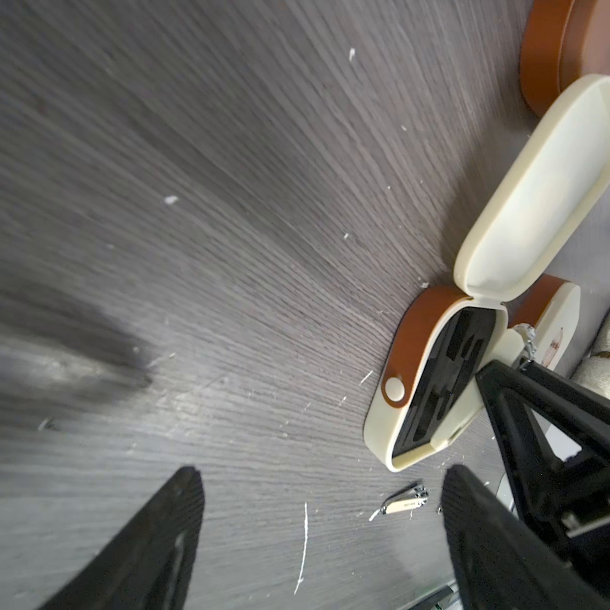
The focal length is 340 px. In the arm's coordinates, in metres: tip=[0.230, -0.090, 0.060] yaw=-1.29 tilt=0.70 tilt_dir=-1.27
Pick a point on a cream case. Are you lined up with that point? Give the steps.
Cream case: pixel (454, 333)
Spot straight below the gripper: (234, 394)
Error right in the image ~ 0.122 m
Error up in the image ~ -0.015 m, ignoring height (the point only appears above the landing spot because of the viewpoint)
Image right, in the arm's axes = (cos(yaw), sin(yaw)) = (cos(-1.29), sin(-1.29)) = (0.277, -0.961)
Image up, in the arm's axes = (-sin(yaw), cos(yaw)) = (0.961, 0.277)
Move = error right * image right + error up * image up = 0.122 * (0.277, -0.961) + (-0.015) * (0.961, 0.277) = (0.019, -0.121) m
New position = tip + move = (0.230, -0.090) + (0.019, -0.121) = (0.249, -0.211) m
Length of the move = sqrt(0.019**2 + (-0.121)**2) = 0.122 m
Lined up (within 0.02 m)? 0.122 >= 0.02, so no
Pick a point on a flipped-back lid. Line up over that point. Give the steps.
Flipped-back lid: pixel (569, 159)
Spot straight below the gripper: (234, 394)
Error right in the image ~ 0.159 m
Error up in the image ~ 0.069 m
Image right, in the arm's axes = (cos(yaw), sin(yaw)) = (cos(-1.29), sin(-1.29)) = (0.277, -0.961)
Image up, in the arm's axes = (-sin(yaw), cos(yaw)) = (0.961, 0.277)
Move = error right * image right + error up * image up = 0.159 * (0.277, -0.961) + 0.069 * (0.961, 0.277) = (0.110, -0.134) m
New position = tip + move = (0.230, -0.090) + (0.110, -0.134) = (0.340, -0.224) m
Length of the move = sqrt(0.110**2 + (-0.134)**2) = 0.173 m
Lined up before moving (within 0.02 m)? 0.173 >= 0.02, so no
